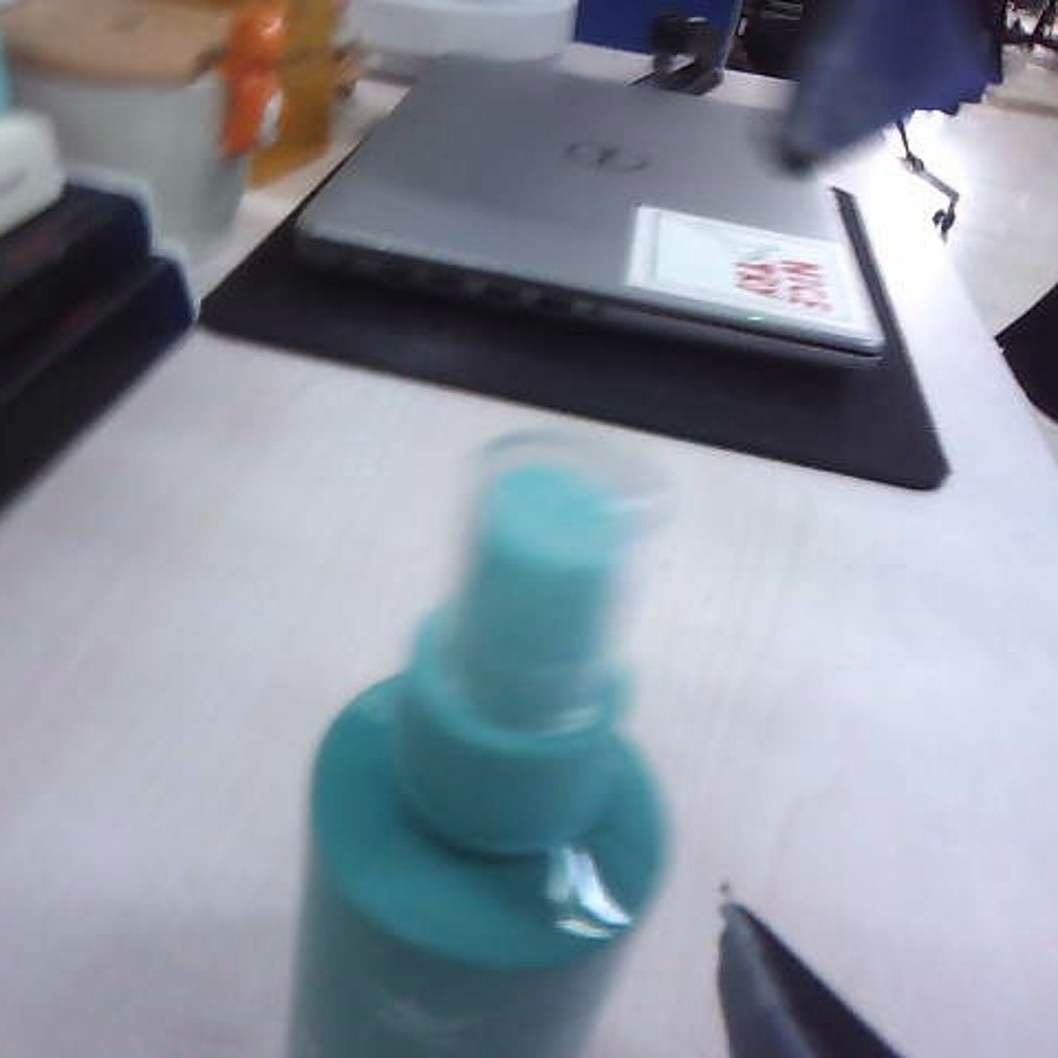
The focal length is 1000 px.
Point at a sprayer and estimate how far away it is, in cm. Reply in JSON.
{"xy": [479, 884], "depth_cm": 11.4}
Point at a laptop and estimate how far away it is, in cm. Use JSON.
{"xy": [589, 199], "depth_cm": 44.6}
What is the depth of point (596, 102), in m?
0.577
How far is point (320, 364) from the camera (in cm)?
35.2
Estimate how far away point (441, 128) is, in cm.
50.2
